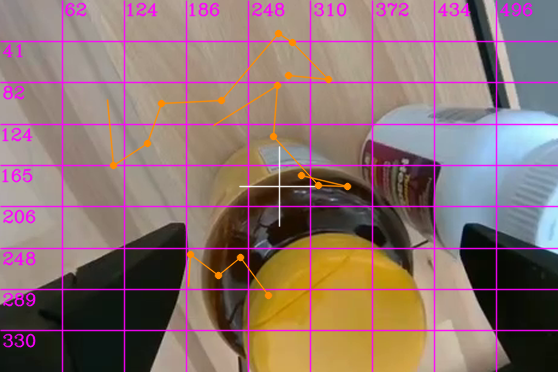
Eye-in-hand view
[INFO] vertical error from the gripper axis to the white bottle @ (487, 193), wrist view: 0.2 cm up
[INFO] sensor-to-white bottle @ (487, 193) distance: 13.1 cm
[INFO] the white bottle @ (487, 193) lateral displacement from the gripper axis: 5.6 cm to the right
